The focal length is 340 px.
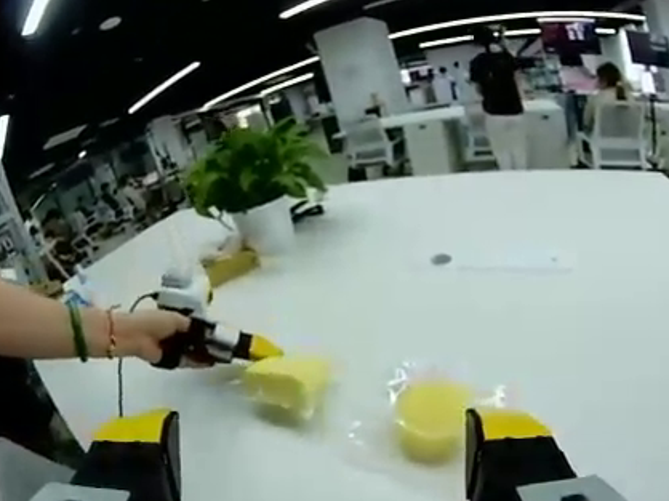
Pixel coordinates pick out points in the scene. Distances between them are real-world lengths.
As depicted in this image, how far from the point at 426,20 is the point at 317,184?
5.511 metres

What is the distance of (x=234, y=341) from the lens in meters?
0.405

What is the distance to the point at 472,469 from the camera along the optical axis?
0.264 feet

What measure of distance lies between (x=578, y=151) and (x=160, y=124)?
5601 millimetres

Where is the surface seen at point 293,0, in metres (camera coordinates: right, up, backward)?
(-0.479, 3.197, -3.430)

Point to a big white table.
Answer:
(639, 320)

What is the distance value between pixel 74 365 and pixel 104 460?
2.520 feet

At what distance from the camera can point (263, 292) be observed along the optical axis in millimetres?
675

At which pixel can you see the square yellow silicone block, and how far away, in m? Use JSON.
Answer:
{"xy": [290, 386], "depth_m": 0.355}

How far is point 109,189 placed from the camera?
173.08 inches

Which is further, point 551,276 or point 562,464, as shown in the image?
point 551,276

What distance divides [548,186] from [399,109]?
15.514 feet

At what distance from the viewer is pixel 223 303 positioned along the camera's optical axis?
2.203 feet

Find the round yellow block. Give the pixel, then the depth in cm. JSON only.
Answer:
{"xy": [428, 416], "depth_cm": 27.8}

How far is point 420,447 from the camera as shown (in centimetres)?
26.6

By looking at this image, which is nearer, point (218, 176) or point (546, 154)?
point (218, 176)

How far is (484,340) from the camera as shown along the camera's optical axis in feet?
1.289

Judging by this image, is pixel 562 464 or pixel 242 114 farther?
pixel 242 114

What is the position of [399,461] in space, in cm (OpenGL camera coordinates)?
(6.5, -20.3, -27.6)

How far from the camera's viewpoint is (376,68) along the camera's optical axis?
4818 mm
